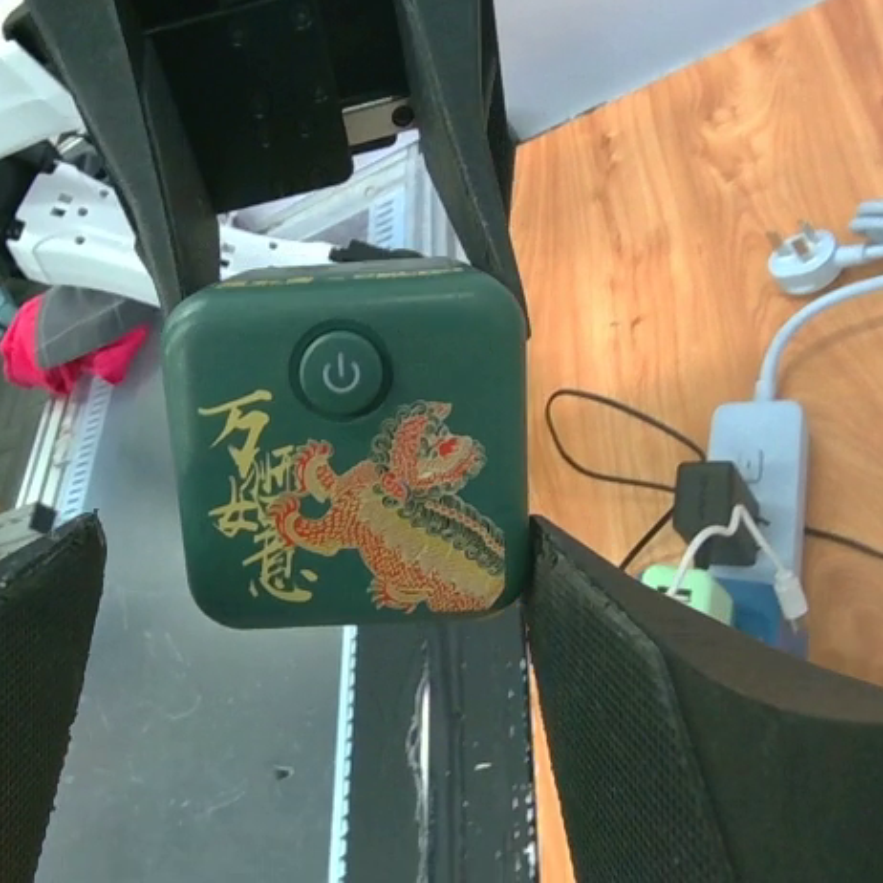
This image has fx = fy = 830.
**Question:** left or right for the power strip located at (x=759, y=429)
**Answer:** Right

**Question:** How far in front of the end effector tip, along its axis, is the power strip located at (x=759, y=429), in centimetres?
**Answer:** 18.8 centimetres

